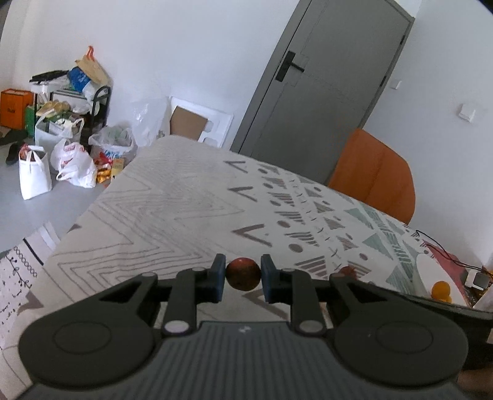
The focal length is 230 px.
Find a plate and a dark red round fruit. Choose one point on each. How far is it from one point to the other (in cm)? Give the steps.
Plate: pixel (429, 271), depth ≈ 33.1 cm
Dark red round fruit: pixel (243, 273), depth ≈ 12.8 cm
Offset in the image plane ≈ 38.1 cm
Depth offset = 33.1 - 12.8 = 20.3 cm
Total distance = √(offset in the image plane² + depth offset²) = √(38.1² + 20.3²) = 43.2 cm
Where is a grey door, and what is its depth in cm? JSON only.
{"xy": [323, 77], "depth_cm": 136.8}
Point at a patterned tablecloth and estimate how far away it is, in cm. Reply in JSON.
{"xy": [173, 209], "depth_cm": 23.7}
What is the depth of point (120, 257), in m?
0.16
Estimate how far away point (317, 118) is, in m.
1.55
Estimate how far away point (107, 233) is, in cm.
17.4
